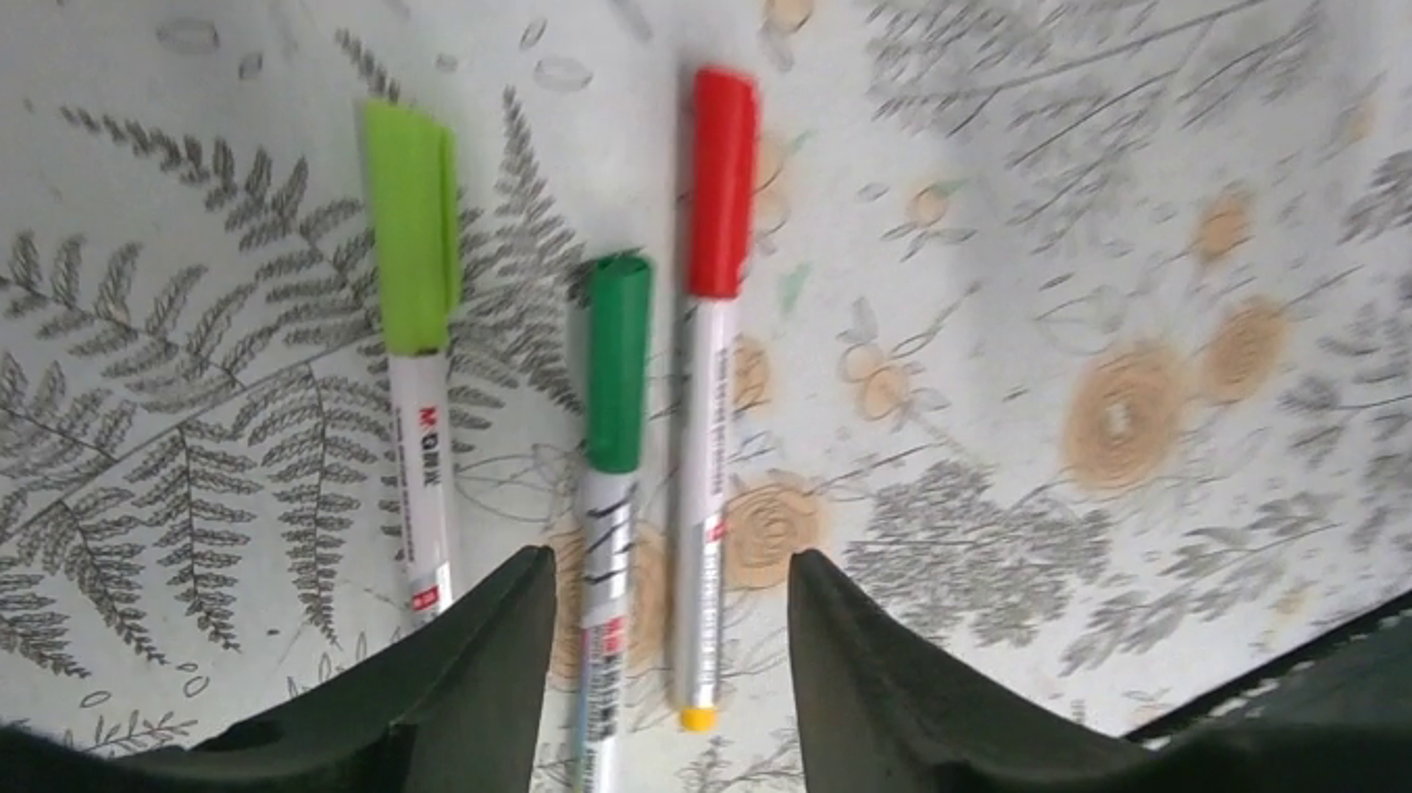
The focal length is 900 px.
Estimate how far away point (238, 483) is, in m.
0.164
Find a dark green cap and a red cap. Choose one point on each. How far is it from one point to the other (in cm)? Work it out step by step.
Dark green cap: at (623, 271), depth ≈ 16.8 cm
Red cap: at (727, 111), depth ≈ 16.3 cm
Difference in the image plane ≈ 3.4 cm
Depth difference = 16.8 - 16.3 = 0.5 cm
Total distance = sqrt(difference in the image plane^2 + depth difference^2) = sqrt(3.4^2 + 0.5^2) = 3.4 cm
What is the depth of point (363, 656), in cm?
18.2
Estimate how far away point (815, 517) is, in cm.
21.1
